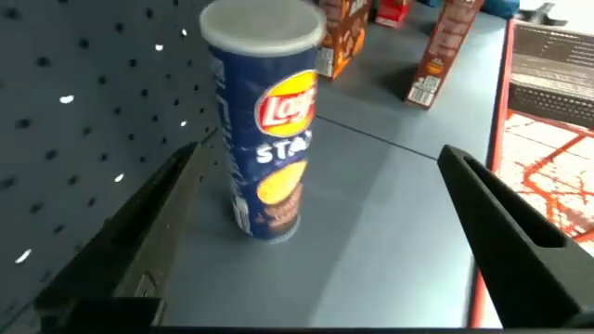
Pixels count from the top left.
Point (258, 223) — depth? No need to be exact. 0.27 meters
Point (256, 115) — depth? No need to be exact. 0.18 meters
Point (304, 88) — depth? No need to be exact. 0.18 meters
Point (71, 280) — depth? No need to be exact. 0.06 meters
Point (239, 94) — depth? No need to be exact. 0.17 meters
